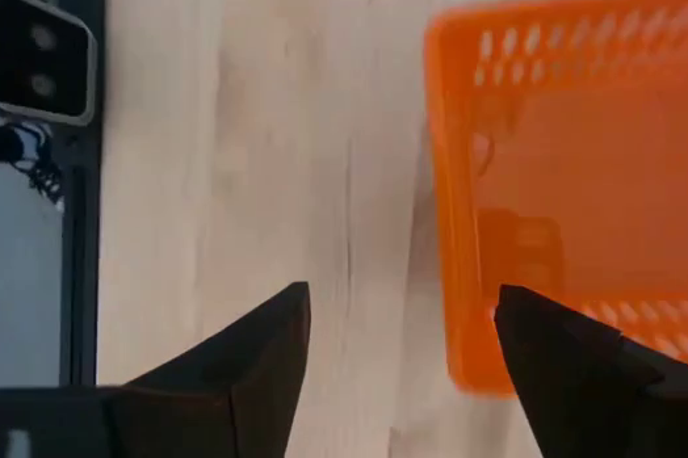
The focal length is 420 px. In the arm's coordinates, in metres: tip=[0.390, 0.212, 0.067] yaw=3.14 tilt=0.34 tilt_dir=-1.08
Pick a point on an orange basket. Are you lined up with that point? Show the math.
Orange basket: pixel (609, 96)
Spot straight below the gripper: (420, 255)
Gap right in the image: about 0.073 m
Gap up in the image: about 0.065 m
Image right, in the arm's axes = (cos(yaw), sin(yaw)) = (cos(3.14), sin(3.14)) = (-1.000, 0.002)
Image up, in the arm's axes = (-sin(yaw), cos(yaw)) = (-0.002, -1.000)
Move = gap right * image right + gap up * image up = 0.073 * (-1.000, 0.002) + 0.065 * (-0.002, -1.000) = (-0.073, -0.065) m
Target = tip + move = (0.390, 0.212) + (-0.073, -0.065) = (0.317, 0.147) m
Distance to move = sqrt((-0.073)^2 + (-0.065)^2) = 0.098 m
Lined up (within 0.02 m)? 0.098 >= 0.02, so no
